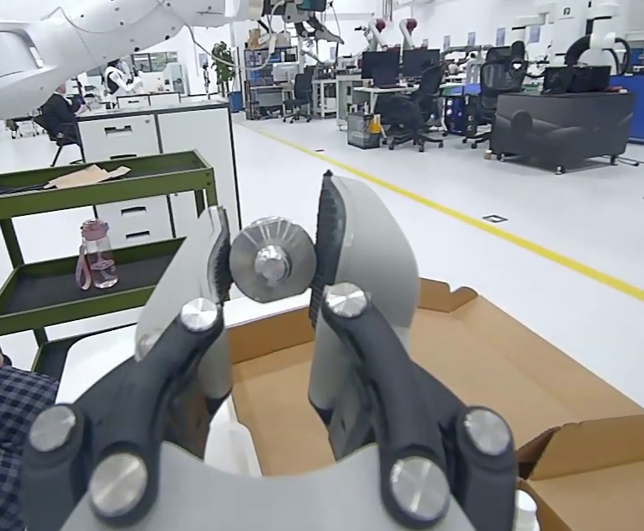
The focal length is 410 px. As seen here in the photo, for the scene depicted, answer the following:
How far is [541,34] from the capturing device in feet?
14.06

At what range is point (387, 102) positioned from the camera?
4981 millimetres

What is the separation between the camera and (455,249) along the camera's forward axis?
2.30m

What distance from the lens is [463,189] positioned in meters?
3.30

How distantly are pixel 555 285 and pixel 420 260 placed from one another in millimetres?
630

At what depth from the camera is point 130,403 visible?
0.07 m

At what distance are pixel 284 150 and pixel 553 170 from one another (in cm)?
293.8

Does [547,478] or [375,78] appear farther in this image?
[375,78]

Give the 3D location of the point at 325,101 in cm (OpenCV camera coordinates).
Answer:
(2.9, -279.8, 663.0)

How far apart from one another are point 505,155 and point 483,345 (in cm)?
420.0

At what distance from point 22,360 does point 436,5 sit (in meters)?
7.95

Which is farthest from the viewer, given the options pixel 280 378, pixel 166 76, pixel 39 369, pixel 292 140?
pixel 166 76

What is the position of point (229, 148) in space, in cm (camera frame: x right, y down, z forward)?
(-51.9, -63.4, 211.2)

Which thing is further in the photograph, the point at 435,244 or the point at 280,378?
the point at 435,244

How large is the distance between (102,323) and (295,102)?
18.709ft

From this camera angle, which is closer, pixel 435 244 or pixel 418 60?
pixel 435 244

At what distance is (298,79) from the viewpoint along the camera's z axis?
20.645 feet

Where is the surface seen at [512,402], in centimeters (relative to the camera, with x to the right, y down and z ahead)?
(22.1, 16.1, 50.6)

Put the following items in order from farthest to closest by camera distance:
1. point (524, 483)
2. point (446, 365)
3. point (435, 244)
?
point (435, 244), point (446, 365), point (524, 483)

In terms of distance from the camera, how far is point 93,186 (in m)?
0.94

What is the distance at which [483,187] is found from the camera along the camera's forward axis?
3320mm

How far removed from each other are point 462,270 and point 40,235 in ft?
9.03

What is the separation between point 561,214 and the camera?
2717 mm
